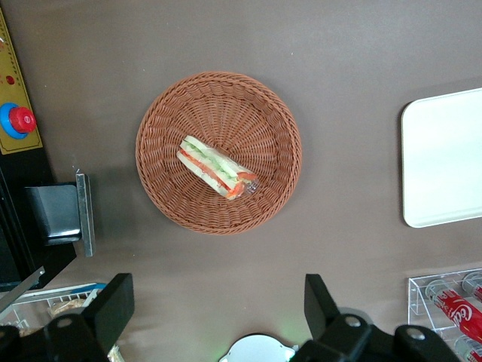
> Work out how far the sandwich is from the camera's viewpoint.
47.5 cm
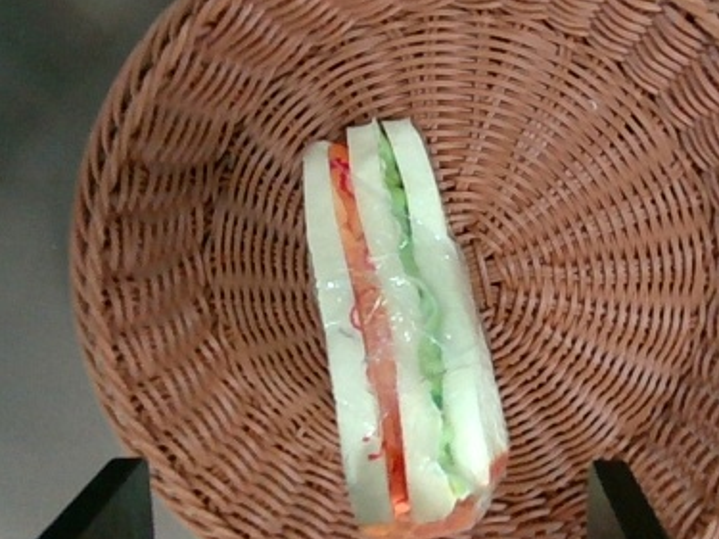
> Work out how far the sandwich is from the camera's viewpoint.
24.1 cm
